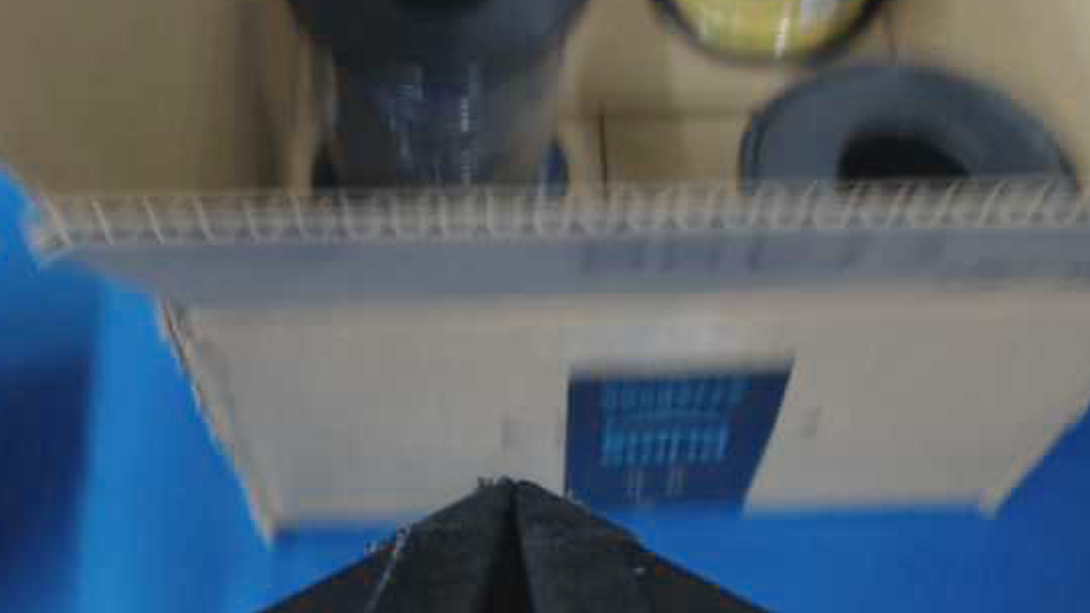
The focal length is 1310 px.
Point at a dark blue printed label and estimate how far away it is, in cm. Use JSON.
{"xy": [682, 435], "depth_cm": 31.9}
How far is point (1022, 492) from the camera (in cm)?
36.2
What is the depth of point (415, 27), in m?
0.304
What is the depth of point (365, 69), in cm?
30.2
